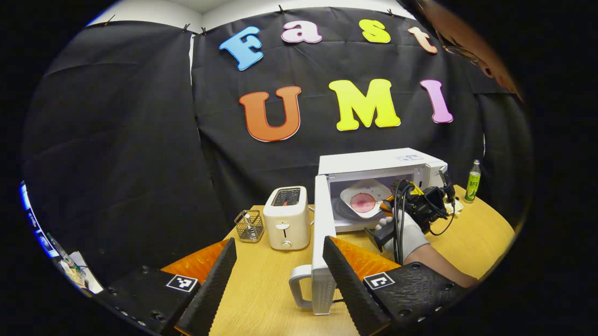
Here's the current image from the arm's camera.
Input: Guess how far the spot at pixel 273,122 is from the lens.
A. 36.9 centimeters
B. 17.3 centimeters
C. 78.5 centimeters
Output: C
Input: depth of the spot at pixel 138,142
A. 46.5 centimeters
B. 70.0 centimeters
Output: A
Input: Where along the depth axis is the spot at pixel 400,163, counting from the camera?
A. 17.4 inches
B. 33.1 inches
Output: A
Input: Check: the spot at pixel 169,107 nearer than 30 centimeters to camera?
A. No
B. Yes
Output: A
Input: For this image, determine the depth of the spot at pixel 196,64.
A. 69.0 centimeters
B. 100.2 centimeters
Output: A
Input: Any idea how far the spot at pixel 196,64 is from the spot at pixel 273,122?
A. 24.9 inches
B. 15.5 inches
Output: A
